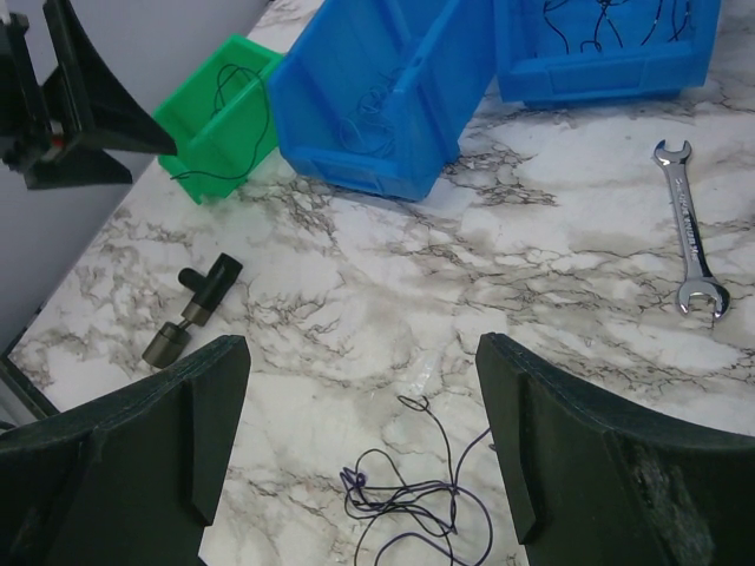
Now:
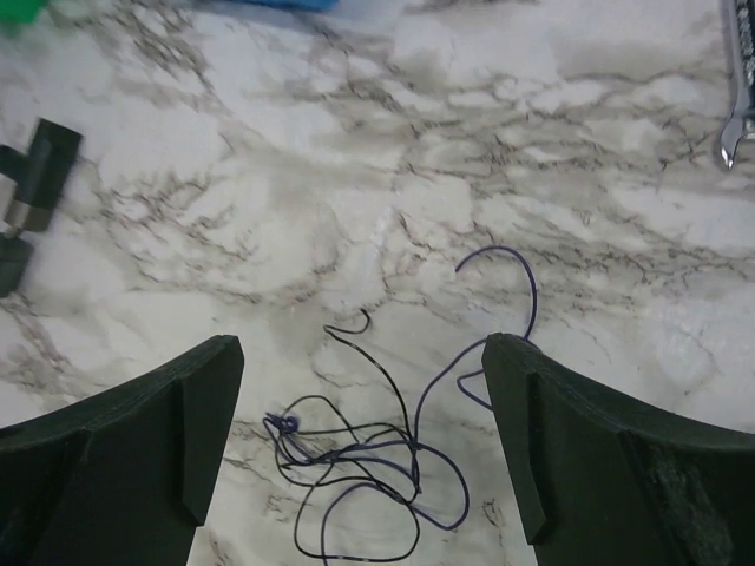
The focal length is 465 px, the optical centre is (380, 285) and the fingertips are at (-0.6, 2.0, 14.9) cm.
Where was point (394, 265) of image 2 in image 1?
[450, 367]
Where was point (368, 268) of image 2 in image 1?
[431, 367]
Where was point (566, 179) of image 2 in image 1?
[574, 315]
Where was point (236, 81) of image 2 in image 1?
[353, 240]
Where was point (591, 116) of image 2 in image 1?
[591, 275]
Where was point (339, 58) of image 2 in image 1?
[424, 230]
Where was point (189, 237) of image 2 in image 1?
[304, 338]
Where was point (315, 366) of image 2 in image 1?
[384, 436]
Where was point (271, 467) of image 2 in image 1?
[340, 515]
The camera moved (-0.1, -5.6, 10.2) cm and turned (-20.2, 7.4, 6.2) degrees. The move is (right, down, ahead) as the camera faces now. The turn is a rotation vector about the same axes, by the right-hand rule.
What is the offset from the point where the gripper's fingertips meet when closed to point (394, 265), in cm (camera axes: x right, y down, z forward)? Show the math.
Match in image 1: (450, 367)
Lens distortion: small
Corrected for the turn = (450, 367) rotated by (20.2, -7.4, -6.2) degrees = (388, 197)
Parallax in y = 197 - 265 = -68 px
Pixels from centre = 197 - 285 = -88 px
Depth = (focal length * move down - pixels from centre * move ahead) / parallax = (465 * (-5.6) - (-88) * 10.2) / (-68) = (-2604 - (-897.6)) / (-68) = -1706.4 / (-68) = 25.1 cm
Right of the camera = (x - centre x) * depth / focal length = (394 - 380) * 25.1 / 465 = 0.8 cm
Down from the camera = (y - centre y) * depth / focal length = (265 - 285) * 25.1 / 465 = -1.1 cm
Offset = (right, down, depth) - fingertips = (0.8, -1.1, 25.1) - (-0.6, 2.0, 14.9) = (1.4, -3.1, 10.2) cm
Is that point where the fingertips would close? no
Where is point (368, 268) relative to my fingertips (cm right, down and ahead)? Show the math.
Match in image 1: (431, 367)
Lens distortion: small
Corrected for the turn = (431, 367) rotated by (20.2, -7.4, -6.2) degrees = (370, 199)
Parallax in y = 199 - 268 = -69 px
Pixels from centre = 199 - 285 = -86 px
Depth = (focal length * move down - pixels from centre * move ahead) / parallax = (465 * (-5.6) - (-86) * 10.2) / (-69) = (-2604 - (-877.2)) / (-69) = -1726.8 / (-69) = 25.0 cm
Right of the camera = (x - centre x) * depth / focal length = (368 - 380) * 25.0 / 465 = -0.6 cm
Down from the camera = (y - centre y) * depth / focal length = (268 - 285) * 25.0 / 465 = -0.9 cm
Offset = (right, down, depth) - fingertips = (-0.6, -0.9, 25.0) - (-0.6, 2.0, 14.9) = (0.0, -2.9, 10.1) cm
Is that point where the fingertips would close? no
